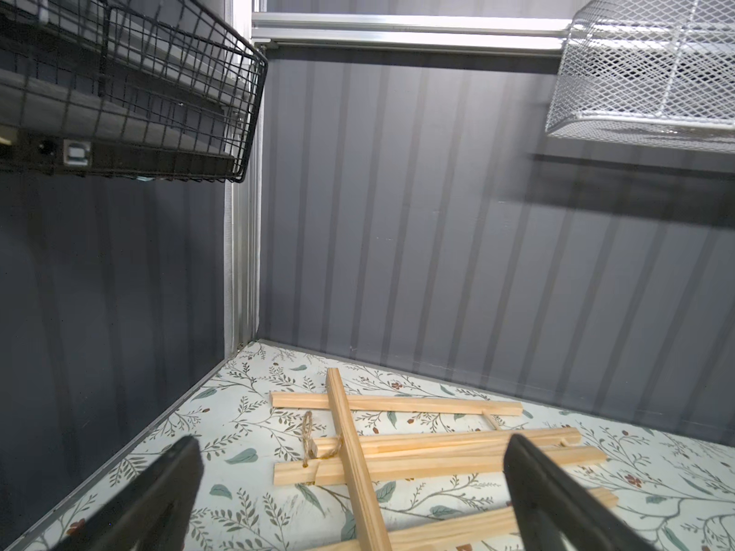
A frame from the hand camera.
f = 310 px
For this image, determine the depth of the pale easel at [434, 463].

approximately 325 millimeters

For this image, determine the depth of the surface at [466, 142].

approximately 448 millimeters

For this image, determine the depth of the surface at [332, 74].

approximately 456 millimeters

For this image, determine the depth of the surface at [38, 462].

approximately 269 millimeters

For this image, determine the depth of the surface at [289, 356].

approximately 504 millimeters

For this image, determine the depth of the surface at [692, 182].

approximately 414 millimeters

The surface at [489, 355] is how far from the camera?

approximately 516 millimeters

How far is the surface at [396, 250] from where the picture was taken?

approximately 502 millimeters

